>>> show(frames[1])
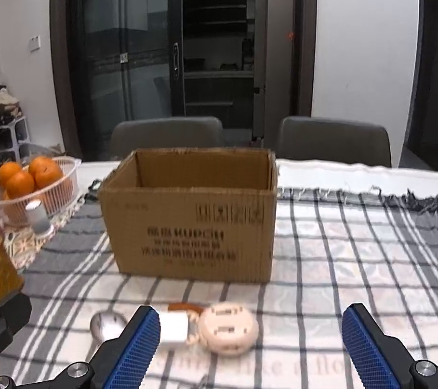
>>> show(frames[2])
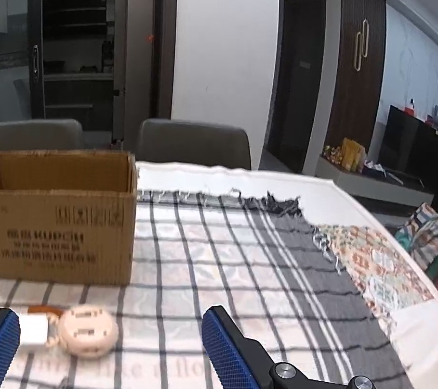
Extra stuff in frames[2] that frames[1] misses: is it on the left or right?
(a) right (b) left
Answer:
(a) right
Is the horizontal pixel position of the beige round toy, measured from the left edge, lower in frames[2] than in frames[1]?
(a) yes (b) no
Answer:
(a) yes
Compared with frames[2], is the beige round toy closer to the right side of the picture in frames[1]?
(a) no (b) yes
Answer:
(b) yes
